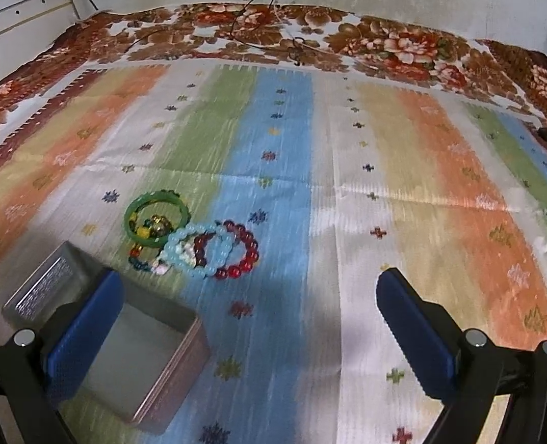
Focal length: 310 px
The distance from the camera to the spot at pixel 266,98 is 56.4 cm.
Out of the spot at pixel 136,393 and the spot at pixel 195,173, closest to the camera is the spot at pixel 136,393.
Between the spot at pixel 355,2 and the spot at pixel 162,305, the one closer to the camera is the spot at pixel 162,305.
The distance from the camera to the spot at pixel 8,321 is 17.0 cm.
The spot at pixel 288,31 appears at a camera distance of 83.5 cm.
The straight-line distance between the spot at pixel 8,321 and the spot at pixel 288,31 is 97.6 cm.
